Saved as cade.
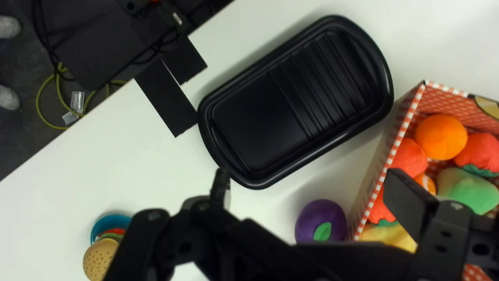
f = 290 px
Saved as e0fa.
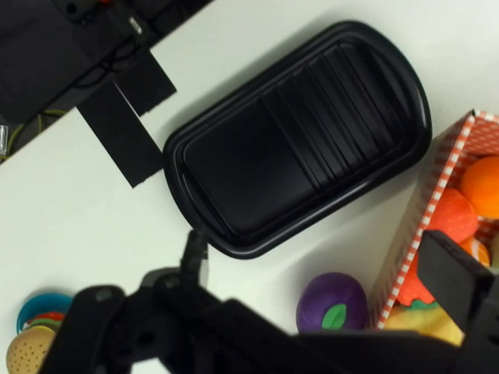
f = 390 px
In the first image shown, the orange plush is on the right.
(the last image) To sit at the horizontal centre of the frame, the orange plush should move left.
